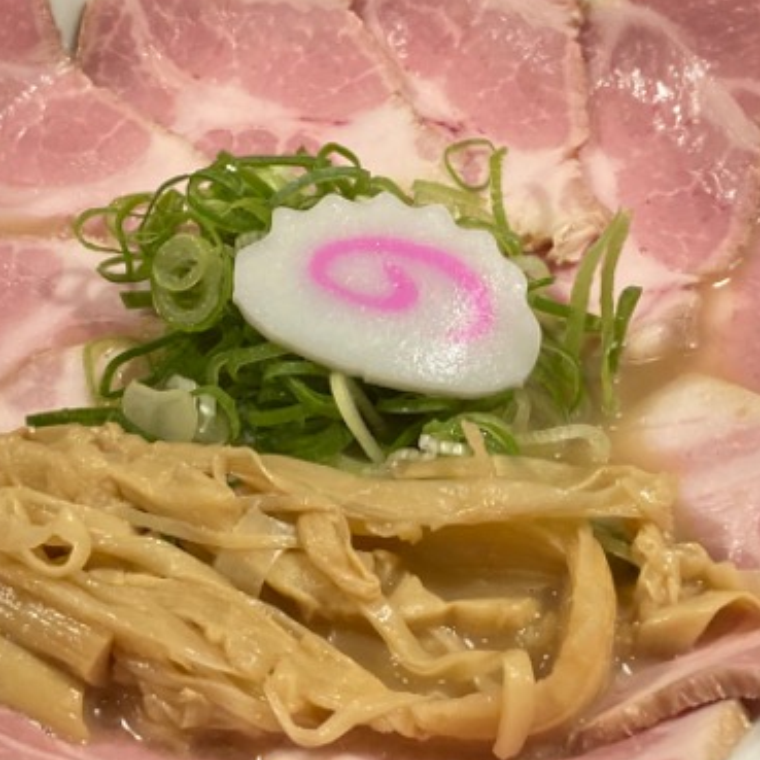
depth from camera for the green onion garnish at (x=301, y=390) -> The green onion garnish at (x=301, y=390) is at a depth of 48.0 cm.
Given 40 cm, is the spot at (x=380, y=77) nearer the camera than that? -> No
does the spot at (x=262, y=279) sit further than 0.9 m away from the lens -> No
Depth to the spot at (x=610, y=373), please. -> The spot at (x=610, y=373) appears at a camera distance of 50.1 cm.
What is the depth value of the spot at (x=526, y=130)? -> The camera is separated from the spot at (x=526, y=130) by 54.9 cm.
